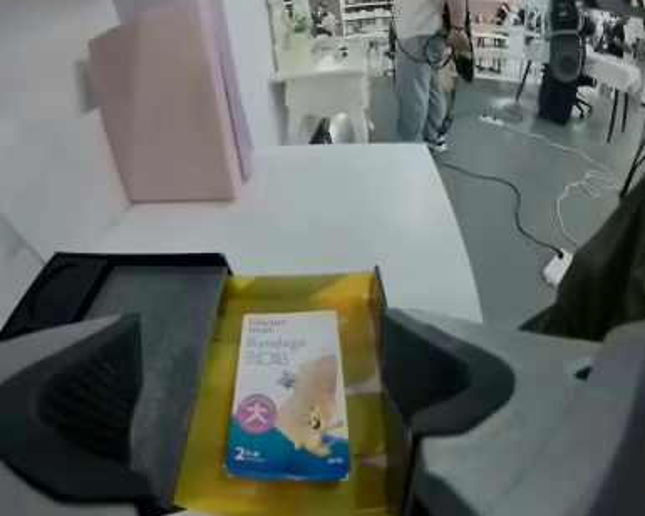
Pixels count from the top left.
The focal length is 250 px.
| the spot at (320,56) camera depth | 44.3 inches. |
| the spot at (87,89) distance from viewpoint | 10.3 inches. |
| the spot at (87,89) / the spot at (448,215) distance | 25.1 inches. |
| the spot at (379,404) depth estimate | 8.2 inches. |
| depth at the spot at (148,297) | 8.2 inches. |
